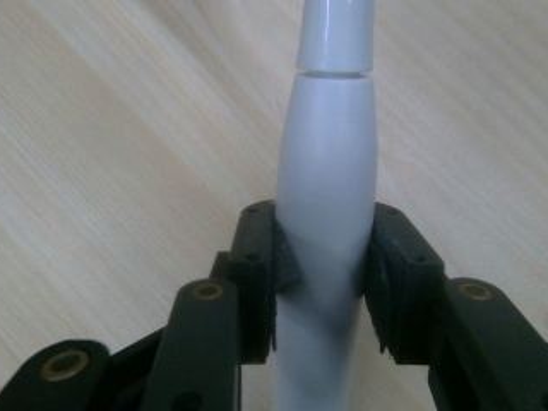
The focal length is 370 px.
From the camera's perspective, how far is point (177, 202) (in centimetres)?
16.3

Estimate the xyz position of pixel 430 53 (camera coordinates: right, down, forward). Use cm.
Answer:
(6.5, -6.3, 15.1)

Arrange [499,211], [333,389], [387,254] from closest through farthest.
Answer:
[387,254] → [333,389] → [499,211]

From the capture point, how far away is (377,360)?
0.154 metres

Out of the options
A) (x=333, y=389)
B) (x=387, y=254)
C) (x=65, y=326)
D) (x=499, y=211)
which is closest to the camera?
(x=387, y=254)

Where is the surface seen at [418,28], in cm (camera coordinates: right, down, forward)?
(6.0, -7.3, 15.2)

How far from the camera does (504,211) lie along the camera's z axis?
14.8 cm

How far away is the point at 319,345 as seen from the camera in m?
0.096

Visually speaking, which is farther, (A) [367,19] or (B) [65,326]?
(B) [65,326]

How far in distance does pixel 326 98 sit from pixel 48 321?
0.164m

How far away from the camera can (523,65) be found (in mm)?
147

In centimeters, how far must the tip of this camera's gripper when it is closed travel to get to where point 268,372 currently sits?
8.1

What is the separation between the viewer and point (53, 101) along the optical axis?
0.169m

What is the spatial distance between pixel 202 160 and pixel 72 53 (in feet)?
0.252

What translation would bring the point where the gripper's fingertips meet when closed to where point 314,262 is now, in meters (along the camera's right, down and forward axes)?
(-0.002, 0.007, -0.025)

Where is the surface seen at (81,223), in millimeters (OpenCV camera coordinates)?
(-86, 8, 168)

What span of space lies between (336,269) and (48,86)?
6.21 inches

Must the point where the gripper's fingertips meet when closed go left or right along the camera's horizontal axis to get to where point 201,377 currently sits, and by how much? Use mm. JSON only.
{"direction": "left", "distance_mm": 22}

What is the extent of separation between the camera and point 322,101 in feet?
0.251

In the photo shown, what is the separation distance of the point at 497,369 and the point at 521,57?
0.145 metres

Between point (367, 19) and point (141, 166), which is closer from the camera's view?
point (367, 19)

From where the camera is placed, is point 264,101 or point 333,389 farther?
point 264,101

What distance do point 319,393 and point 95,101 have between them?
0.149m

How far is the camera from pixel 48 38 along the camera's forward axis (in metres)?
0.169

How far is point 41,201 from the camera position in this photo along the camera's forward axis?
0.170 meters

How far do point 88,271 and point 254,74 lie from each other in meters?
0.114

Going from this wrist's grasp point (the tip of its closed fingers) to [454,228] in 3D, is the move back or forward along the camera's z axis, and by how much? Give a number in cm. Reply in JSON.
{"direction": "forward", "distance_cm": 3.8}
